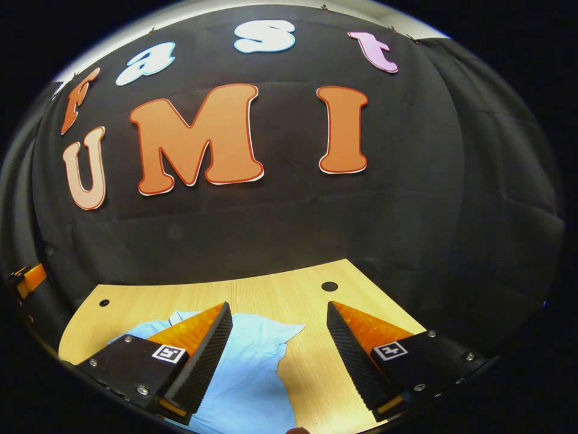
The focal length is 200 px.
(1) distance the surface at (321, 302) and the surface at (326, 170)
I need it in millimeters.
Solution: 407 millimeters
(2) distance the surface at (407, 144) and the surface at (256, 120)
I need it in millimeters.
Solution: 485 millimeters
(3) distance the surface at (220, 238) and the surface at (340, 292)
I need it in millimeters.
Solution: 392 millimeters
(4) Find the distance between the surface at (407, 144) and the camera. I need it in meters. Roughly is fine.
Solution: 0.51 meters
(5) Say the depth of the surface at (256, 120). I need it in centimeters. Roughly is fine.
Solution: 41 centimeters
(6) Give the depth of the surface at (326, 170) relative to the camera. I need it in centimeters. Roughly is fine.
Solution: 51 centimeters
